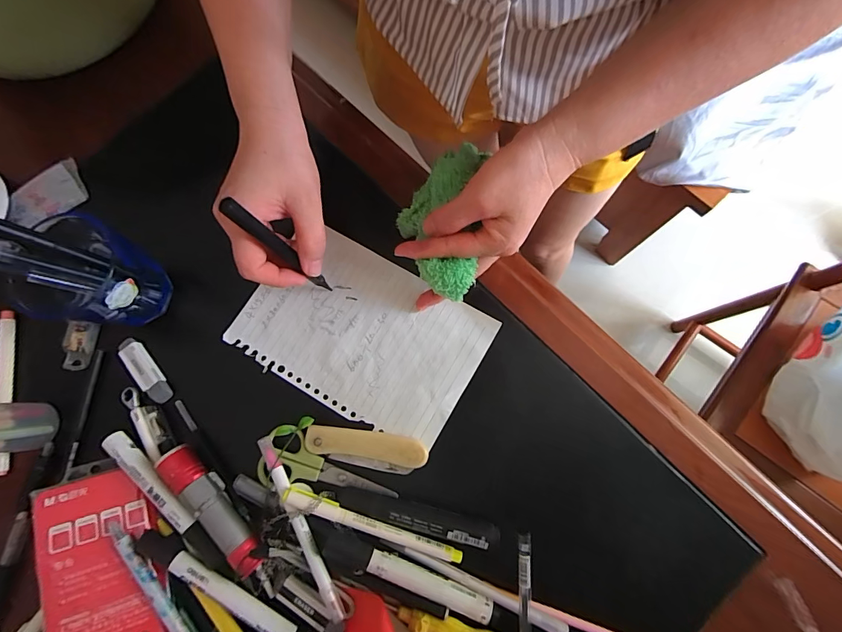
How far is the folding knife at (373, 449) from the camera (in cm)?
33.0
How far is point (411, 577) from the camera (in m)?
0.29
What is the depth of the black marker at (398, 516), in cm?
31.3
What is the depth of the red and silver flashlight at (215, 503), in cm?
31.1
